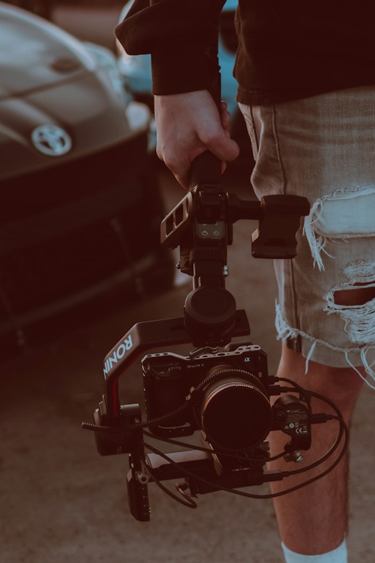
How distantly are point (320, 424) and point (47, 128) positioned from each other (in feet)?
5.27

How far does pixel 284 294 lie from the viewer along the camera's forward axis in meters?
1.63

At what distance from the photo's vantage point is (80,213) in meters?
3.00

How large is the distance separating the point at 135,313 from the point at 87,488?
1.12 metres

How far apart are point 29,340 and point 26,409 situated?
29cm

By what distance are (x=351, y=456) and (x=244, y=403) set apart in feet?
5.00

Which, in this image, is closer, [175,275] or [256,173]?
[256,173]

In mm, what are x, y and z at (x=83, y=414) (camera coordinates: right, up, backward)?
(-303, -389, -2988)

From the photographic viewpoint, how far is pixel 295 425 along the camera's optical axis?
1.38 metres

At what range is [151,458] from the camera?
1377mm

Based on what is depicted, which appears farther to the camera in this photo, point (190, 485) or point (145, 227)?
point (145, 227)

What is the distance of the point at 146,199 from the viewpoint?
3268 millimetres

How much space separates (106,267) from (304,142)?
5.31ft

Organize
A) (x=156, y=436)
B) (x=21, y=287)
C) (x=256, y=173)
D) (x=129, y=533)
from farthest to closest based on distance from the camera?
(x=21, y=287)
(x=129, y=533)
(x=256, y=173)
(x=156, y=436)

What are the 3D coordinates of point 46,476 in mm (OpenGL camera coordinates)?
(-367, -509, -2673)

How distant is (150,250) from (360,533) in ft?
3.97

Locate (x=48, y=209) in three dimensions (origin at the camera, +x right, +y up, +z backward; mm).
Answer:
(-392, 202, -2909)

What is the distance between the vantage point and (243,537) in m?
2.39

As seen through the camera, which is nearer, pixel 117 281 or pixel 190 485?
pixel 190 485

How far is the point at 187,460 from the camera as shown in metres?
1.38

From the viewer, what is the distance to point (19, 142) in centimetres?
289

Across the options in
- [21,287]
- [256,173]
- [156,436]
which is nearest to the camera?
[156,436]

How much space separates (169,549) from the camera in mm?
2355
